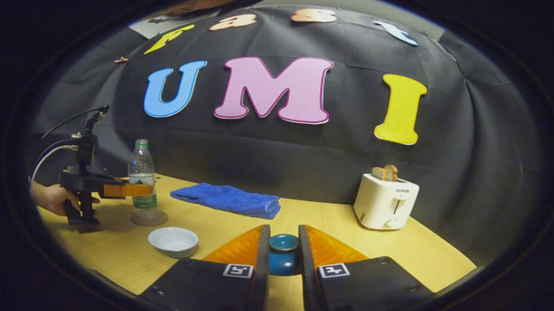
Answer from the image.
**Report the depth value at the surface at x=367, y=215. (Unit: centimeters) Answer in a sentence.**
The camera is 32 cm from the surface at x=367, y=215.

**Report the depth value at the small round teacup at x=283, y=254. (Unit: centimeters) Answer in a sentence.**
The camera is 10 cm from the small round teacup at x=283, y=254.

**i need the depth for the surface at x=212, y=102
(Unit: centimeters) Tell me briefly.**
Maybe 51 cm.

